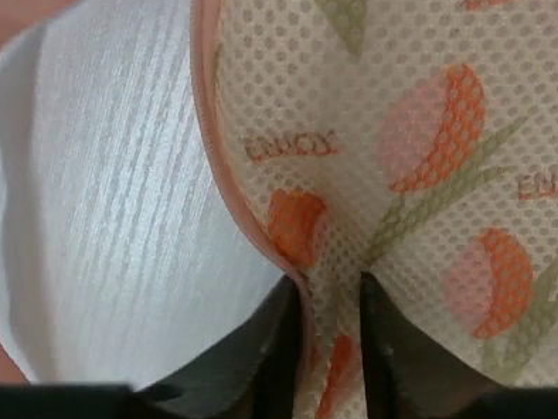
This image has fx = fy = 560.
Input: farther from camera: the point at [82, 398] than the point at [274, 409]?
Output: no
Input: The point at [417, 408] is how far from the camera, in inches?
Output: 2.5 inches
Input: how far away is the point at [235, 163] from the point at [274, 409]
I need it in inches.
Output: 2.2 inches
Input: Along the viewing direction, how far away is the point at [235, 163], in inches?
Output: 5.2 inches
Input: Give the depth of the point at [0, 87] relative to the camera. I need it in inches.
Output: 5.6 inches
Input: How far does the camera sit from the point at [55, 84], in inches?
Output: 5.6 inches
